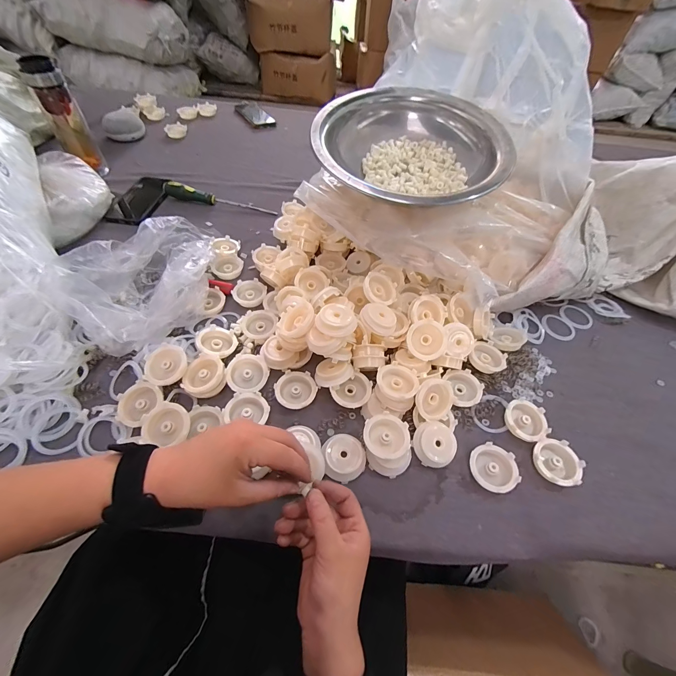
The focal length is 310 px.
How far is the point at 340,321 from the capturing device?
1.318 ft

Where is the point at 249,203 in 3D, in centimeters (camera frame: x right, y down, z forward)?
(-19.9, -30.0, 69.9)

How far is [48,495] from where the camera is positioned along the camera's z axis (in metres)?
0.213

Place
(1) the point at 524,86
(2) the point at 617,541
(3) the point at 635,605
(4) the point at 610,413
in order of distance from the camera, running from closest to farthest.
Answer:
(2) the point at 617,541 → (4) the point at 610,413 → (1) the point at 524,86 → (3) the point at 635,605

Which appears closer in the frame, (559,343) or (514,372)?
(514,372)

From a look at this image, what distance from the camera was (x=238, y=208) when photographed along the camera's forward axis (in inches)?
26.84

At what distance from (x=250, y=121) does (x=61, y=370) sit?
918 millimetres

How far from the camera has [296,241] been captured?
0.545 meters

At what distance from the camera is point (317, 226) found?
0.552 metres

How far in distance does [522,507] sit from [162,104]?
51.28 inches

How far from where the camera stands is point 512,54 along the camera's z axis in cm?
50.7

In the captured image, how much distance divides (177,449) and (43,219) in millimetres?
493

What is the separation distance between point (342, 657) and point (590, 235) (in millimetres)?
654

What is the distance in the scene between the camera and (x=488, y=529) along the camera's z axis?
34.8 cm

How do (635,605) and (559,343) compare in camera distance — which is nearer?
(559,343)

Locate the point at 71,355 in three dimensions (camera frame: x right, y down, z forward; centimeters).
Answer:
(-34.4, 2.2, 40.3)

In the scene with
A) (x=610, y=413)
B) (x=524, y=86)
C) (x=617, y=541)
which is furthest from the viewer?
(x=524, y=86)

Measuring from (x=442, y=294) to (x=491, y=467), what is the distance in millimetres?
266

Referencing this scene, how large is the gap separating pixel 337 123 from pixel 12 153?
503 mm

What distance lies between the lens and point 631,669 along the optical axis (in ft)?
2.641

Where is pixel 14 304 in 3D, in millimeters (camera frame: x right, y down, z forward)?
(-404, -42, 391)

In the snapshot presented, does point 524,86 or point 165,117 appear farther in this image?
point 165,117

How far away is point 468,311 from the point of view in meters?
0.483
